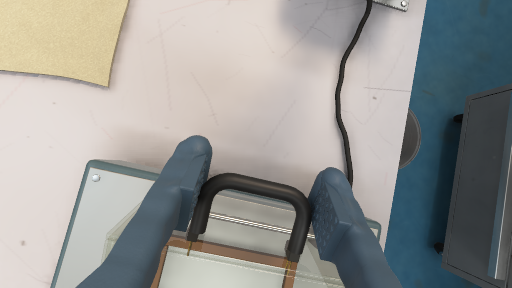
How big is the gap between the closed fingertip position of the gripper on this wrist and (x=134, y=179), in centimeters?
12.5

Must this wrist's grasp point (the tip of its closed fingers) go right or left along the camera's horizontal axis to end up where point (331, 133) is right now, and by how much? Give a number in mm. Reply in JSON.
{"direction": "right", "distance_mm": 86}

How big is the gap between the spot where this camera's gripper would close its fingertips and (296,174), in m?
0.165

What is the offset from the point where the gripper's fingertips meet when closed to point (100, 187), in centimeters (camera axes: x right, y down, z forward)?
(-12.6, 1.7, 6.9)

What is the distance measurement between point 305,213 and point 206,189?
49 millimetres

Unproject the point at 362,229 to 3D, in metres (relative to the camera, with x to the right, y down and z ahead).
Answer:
(0.041, 0.033, 0.100)

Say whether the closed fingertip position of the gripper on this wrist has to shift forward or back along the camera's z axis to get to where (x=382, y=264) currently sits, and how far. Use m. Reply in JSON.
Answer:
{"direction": "back", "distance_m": 0.047}

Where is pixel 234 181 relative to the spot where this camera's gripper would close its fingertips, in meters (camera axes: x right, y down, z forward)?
(-0.013, 0.000, -0.015)

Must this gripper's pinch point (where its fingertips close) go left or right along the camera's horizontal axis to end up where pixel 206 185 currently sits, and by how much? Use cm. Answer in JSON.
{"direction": "left", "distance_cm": 2.6}

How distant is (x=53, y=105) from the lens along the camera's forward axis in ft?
0.888

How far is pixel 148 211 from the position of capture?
0.082 meters

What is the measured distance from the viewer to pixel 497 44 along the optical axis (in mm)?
1219

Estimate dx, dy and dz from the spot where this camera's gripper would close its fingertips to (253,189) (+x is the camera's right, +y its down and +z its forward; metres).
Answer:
(-0.004, 0.004, -0.014)

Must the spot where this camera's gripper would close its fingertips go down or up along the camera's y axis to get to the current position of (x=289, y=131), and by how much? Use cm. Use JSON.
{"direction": "up", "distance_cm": 3.2}

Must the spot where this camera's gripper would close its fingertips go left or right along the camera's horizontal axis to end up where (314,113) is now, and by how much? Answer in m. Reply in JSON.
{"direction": "right", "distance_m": 0.066}

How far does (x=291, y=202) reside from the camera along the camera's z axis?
124mm

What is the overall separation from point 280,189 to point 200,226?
0.137ft

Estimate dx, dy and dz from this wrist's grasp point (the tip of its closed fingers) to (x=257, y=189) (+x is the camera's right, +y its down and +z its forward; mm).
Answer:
(-2, 4, -14)

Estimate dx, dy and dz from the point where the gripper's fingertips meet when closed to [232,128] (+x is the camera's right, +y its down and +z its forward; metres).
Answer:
(-0.029, -0.035, 0.155)
